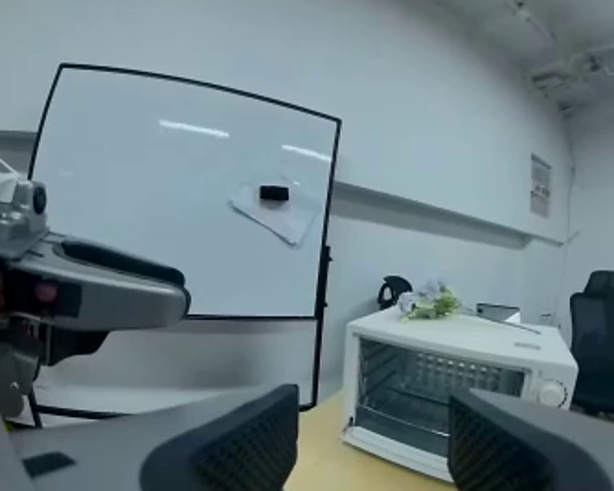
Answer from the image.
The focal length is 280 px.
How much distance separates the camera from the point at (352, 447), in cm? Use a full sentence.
The point at (352, 447) sits 50.6 cm from the camera.
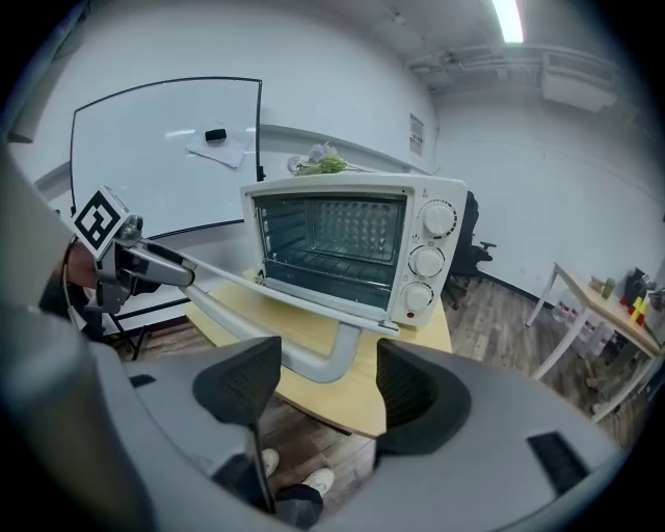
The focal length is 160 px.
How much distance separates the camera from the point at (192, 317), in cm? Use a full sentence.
The point at (192, 317) sits 29.3 cm from the camera.
